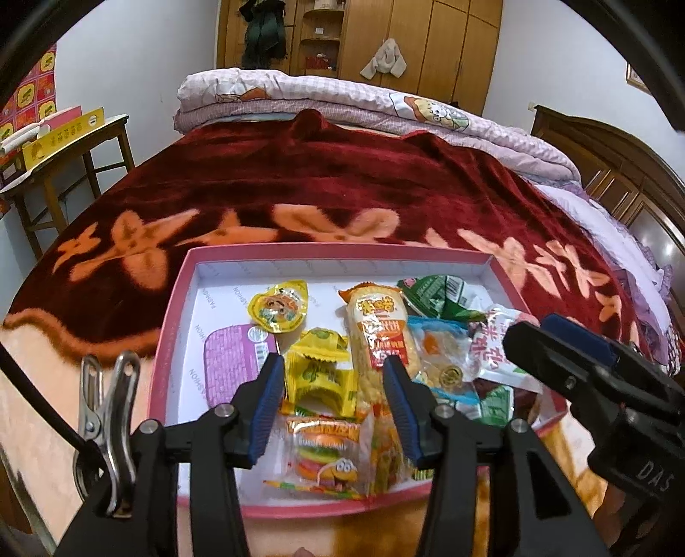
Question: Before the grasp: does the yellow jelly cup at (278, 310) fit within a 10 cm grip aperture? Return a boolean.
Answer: True

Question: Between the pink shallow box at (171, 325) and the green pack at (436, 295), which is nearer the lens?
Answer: pink shallow box

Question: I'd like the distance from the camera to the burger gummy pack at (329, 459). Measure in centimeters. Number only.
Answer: 11.2

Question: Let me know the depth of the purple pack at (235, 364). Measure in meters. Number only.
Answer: 0.142

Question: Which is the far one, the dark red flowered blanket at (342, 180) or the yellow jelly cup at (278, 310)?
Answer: dark red flowered blanket

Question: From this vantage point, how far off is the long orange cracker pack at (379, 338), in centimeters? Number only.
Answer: 16.1

